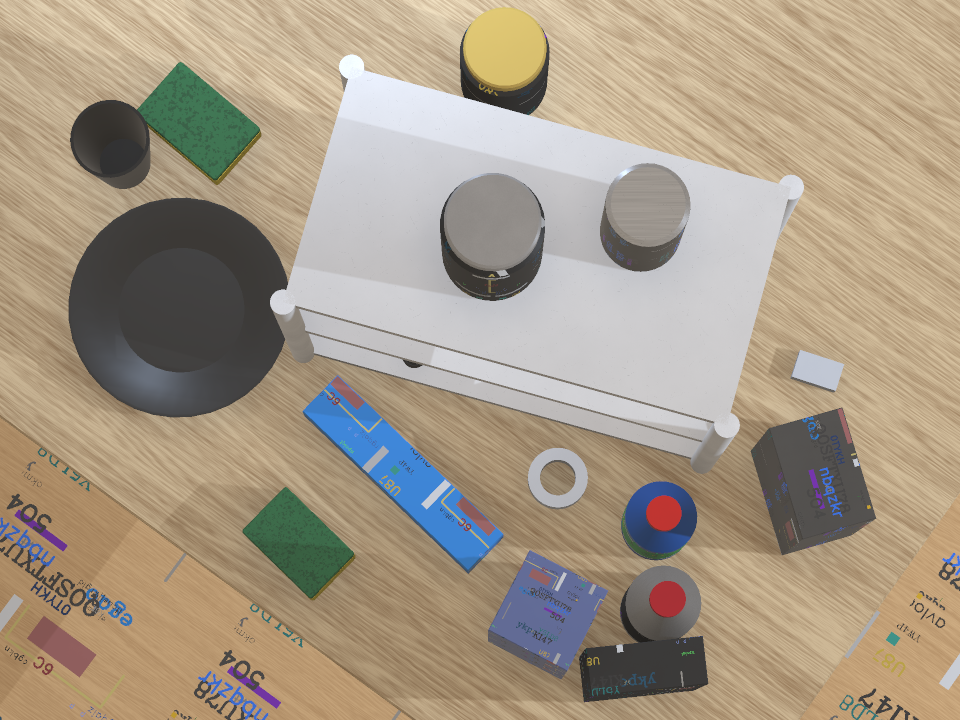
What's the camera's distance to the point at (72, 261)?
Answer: ~2.72 meters
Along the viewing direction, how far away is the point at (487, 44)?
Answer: ~2.61 meters
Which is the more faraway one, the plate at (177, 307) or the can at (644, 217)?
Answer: the plate
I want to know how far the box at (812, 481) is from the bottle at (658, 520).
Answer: ~0.14 meters
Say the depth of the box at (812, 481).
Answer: ~2.52 meters
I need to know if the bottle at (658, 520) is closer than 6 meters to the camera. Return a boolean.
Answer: true
